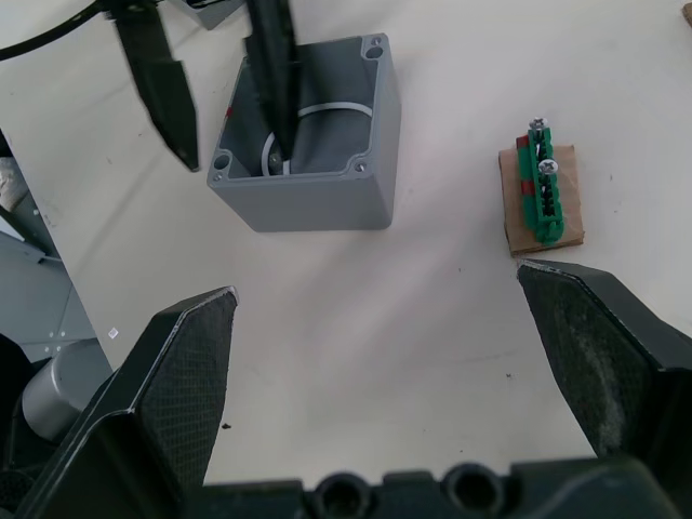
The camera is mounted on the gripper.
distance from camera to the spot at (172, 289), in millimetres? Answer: I'd estimate 199 mm.
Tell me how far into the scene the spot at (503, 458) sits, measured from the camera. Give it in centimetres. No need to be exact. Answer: 13 cm.
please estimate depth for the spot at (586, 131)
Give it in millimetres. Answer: I'd say 176 mm.
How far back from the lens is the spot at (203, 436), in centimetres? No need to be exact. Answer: 8 cm.
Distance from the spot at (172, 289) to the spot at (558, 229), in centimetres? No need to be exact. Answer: Best guess: 17 cm.
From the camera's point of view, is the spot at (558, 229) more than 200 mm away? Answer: no
